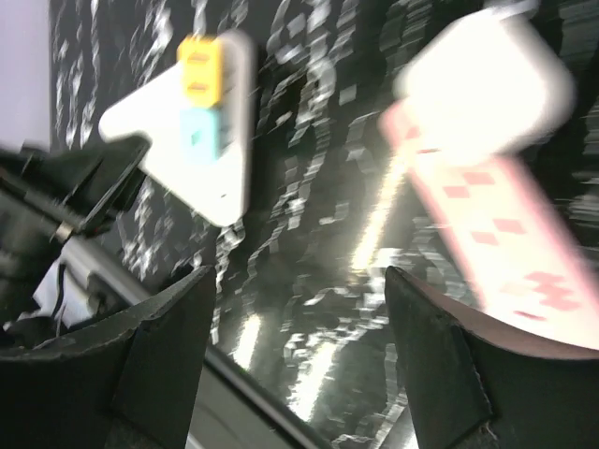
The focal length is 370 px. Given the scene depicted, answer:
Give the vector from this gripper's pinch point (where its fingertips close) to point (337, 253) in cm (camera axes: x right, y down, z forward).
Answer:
(2.9, 0.1, 14.3)

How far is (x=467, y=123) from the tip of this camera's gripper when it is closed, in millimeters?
109

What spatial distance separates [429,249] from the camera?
249 mm

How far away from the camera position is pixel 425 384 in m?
0.101

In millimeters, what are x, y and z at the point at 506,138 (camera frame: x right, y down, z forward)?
(92, -41, 165)

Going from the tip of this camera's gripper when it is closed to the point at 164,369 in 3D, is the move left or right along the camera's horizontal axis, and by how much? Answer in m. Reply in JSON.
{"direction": "left", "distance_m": 0.035}

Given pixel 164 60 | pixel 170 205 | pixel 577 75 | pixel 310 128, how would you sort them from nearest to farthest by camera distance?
pixel 577 75, pixel 310 128, pixel 164 60, pixel 170 205

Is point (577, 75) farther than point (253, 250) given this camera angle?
No

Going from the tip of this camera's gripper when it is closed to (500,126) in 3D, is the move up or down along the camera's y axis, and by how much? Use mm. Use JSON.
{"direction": "up", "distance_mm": 65}

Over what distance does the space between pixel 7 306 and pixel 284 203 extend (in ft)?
0.814

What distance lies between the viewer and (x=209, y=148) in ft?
0.833

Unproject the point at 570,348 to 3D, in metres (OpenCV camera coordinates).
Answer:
(0.050, 0.022, 0.067)

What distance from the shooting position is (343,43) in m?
0.255

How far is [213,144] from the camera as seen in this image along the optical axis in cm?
25.4

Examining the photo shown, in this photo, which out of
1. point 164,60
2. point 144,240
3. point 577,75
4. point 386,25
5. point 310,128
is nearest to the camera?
point 577,75

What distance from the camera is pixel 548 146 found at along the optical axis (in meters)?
0.200

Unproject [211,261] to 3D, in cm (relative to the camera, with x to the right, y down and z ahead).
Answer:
(-9.7, 3.5, 38.4)

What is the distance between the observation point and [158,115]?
0.286 m

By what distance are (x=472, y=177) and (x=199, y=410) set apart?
419 mm

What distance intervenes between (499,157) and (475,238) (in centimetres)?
4.2

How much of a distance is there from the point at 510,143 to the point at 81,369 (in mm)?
182

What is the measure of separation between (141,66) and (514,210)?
1.252 ft

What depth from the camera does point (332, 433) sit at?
0.334 metres

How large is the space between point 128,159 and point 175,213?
12.0 cm

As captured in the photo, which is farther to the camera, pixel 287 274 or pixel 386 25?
pixel 287 274

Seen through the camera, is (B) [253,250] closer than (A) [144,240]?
Yes

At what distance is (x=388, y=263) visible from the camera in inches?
10.56
